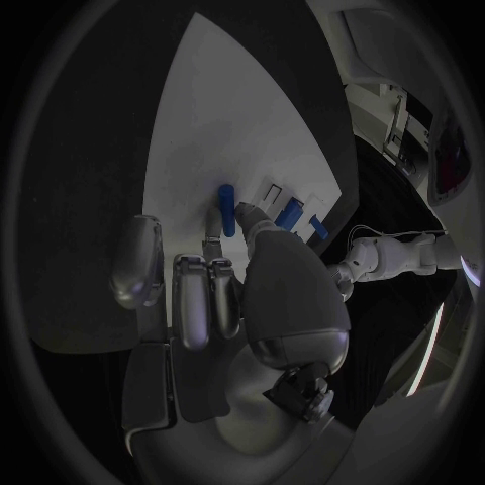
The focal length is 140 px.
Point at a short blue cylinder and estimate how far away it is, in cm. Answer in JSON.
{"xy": [226, 192], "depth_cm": 11.8}
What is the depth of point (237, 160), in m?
0.116
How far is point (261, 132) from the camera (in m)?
0.109
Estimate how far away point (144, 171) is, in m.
0.080
